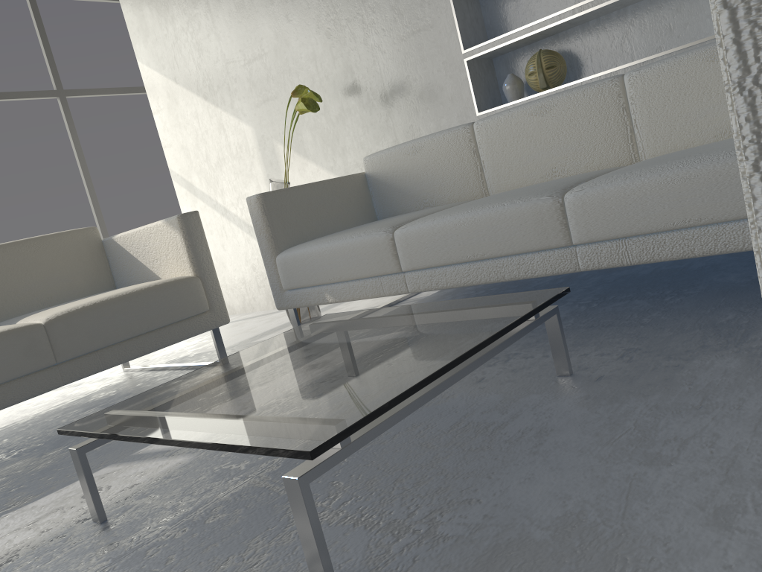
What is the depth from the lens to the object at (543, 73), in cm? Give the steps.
Opposite edges: (540, 49), (540, 92)
Physical size parallel to the image plane: about 16.6 cm
Size in the image = 92 - 49 = 43 px
Focal length: about 660 px
Distance = focal length * physical size / size in the image = 660 * 16.6 / 43 = 254.8 cm
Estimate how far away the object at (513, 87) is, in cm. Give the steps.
Opposite edges: (511, 73), (511, 102)
Physical size parallel to the image plane: about 11.8 cm
Size in the image = 102 - 73 = 29 px
Distance = focal length * physical size / size in the image = 660 * 11.8 / 29 = 268.6 cm
